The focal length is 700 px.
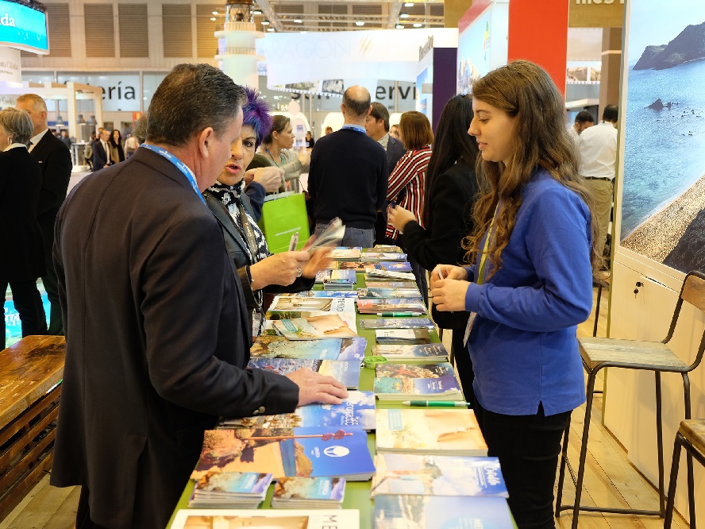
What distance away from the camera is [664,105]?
3018 mm

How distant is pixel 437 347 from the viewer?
1974 millimetres

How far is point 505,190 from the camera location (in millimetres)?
1702

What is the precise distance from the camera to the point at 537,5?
15.3ft

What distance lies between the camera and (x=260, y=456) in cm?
131

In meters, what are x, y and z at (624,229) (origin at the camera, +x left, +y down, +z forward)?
(-1.35, -0.17, 3.45)

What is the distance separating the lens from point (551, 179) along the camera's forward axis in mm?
1628

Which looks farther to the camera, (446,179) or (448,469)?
(446,179)

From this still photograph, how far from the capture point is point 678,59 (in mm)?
2920

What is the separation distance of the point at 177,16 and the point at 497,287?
22521mm

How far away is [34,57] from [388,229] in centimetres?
2079

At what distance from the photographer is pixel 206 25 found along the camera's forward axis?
72.1 feet

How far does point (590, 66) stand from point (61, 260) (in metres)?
12.5

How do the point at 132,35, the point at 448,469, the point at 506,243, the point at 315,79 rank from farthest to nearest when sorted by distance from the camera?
the point at 132,35, the point at 315,79, the point at 506,243, the point at 448,469

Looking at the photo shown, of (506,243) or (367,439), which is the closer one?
(367,439)

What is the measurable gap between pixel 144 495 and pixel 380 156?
141 inches

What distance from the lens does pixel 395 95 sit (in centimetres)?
1943

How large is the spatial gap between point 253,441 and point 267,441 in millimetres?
27

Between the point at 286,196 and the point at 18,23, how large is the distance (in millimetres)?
8872

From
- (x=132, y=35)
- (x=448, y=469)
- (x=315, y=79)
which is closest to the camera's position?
(x=448, y=469)

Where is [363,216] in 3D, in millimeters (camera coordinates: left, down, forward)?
(-72, -323, 4703)

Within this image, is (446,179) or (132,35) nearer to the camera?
(446,179)

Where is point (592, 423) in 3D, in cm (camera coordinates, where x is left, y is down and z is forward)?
(-133, 88, 385)
